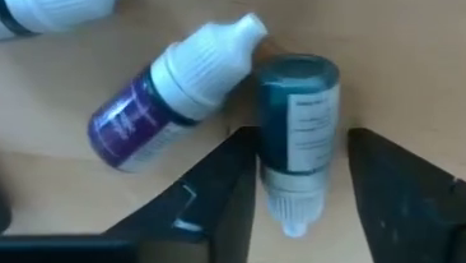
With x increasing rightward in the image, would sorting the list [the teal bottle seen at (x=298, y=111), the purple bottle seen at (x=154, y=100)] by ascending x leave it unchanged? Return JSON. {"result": "no"}
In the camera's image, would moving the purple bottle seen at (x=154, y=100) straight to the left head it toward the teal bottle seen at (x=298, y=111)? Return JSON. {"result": "no"}
